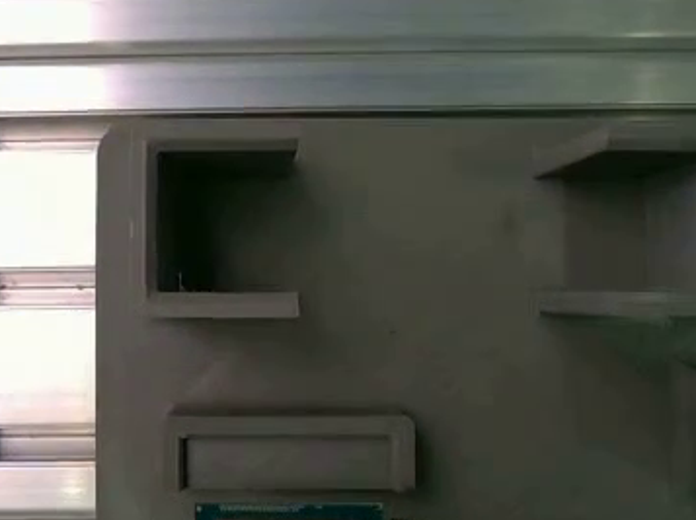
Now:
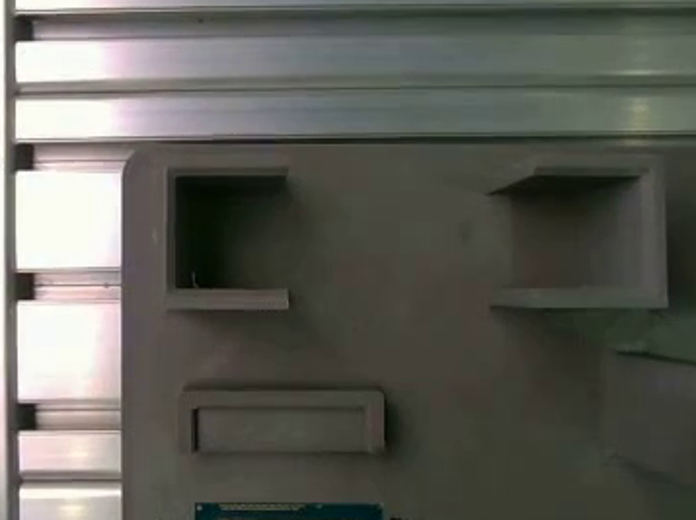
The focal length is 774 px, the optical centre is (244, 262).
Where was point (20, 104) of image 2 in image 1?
out of view
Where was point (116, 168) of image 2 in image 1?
[90, 148]
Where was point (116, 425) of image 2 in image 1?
[90, 455]
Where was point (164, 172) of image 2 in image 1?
[144, 149]
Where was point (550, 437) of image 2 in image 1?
[611, 470]
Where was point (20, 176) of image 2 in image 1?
out of view
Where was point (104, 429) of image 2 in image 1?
[76, 460]
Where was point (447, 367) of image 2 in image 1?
[487, 386]
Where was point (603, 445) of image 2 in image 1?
[675, 479]
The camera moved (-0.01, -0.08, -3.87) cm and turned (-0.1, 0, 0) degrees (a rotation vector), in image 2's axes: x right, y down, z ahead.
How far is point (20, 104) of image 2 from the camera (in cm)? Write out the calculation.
Match in image 1: out of view, so can't triangulate
Estimated depth ~ 23.8 cm
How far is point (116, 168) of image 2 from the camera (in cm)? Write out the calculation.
Match in image 1: (90, 148)
Lens distortion: small
Without the rotation = (90, 148) rotated by (0.1, 0, 0) degrees = (90, 147)
Parallax in x = 90 - 116 = -26 px
Pixels from centre = 90 - 244 = -154 px
Depth = (focal length * move right - pixels from centre * move ahead) / parallax = (774 * (-0.01) - (-154) * (-3.87)) / (-26) = (-7.74 - 595.98) / (-26) = -603.72 / (-26) = 23.2 cm
